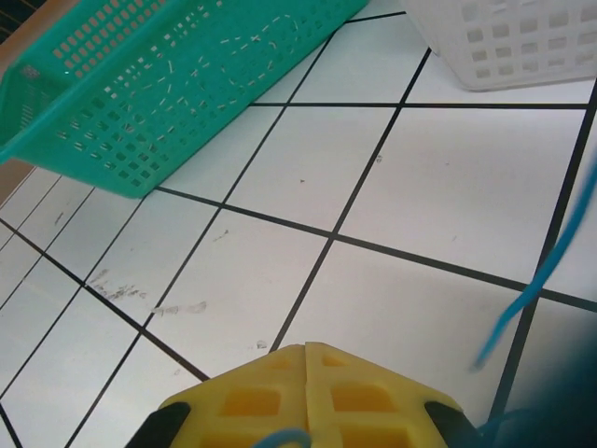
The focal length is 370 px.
### From the camera's point of view, which is nearer: pixel <176, 272> or pixel <384, 207>?
The closer one is pixel <384, 207>.

### how far between pixel <176, 272> and pixel <563, 342>
Use cm. Round it.
About 22 centimetres, straight-line.

### Given pixel <41, 16> and pixel <143, 80>, return the one closer to the camera.
That's pixel <143, 80>.

